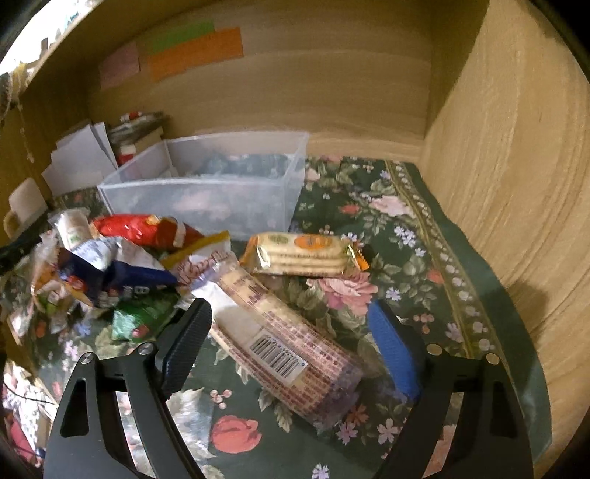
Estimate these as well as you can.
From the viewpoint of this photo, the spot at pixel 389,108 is 30.4 centimeters away.
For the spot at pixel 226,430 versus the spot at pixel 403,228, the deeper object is the spot at pixel 403,228.
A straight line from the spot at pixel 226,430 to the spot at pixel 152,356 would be 7.0 centimeters long.
